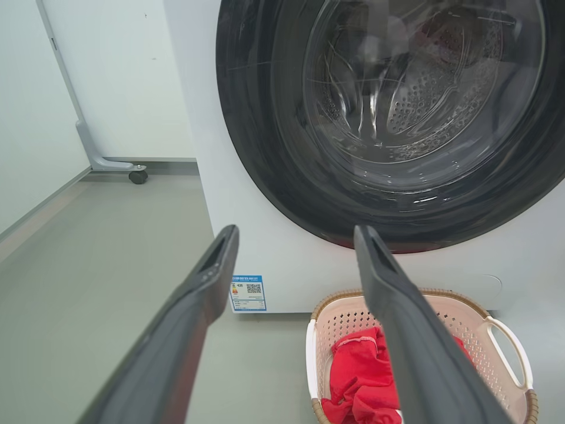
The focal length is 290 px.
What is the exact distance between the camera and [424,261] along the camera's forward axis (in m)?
0.499

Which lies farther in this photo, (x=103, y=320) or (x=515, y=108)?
(x=103, y=320)

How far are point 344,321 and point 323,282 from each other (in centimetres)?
7.8

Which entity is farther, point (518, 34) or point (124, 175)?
point (124, 175)

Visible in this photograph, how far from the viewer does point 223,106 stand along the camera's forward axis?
361 millimetres

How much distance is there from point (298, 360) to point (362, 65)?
51.5 cm

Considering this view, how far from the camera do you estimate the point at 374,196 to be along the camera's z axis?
0.428m

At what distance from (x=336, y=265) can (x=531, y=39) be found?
41.5 centimetres

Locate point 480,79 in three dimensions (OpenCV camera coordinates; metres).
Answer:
(0.270, -0.182, 0.381)

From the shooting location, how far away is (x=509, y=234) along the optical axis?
46.4cm

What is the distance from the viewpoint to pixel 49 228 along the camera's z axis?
0.916 metres

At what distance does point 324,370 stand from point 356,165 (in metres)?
0.341

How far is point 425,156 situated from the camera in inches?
16.82

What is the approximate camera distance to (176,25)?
33.1 centimetres

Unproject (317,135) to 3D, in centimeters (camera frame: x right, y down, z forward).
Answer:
(4.8, -10.5, 39.9)

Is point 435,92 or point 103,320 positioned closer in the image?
point 435,92

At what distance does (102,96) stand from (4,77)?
13.22 inches

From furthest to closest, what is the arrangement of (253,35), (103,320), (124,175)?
1. (124,175)
2. (103,320)
3. (253,35)

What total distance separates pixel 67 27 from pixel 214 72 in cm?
96.0

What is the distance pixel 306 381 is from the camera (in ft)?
1.672

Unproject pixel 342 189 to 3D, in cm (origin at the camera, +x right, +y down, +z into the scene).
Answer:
(8.9, -3.3, 42.3)

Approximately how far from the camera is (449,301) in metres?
0.472

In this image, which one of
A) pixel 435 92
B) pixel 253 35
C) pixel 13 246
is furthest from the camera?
pixel 13 246
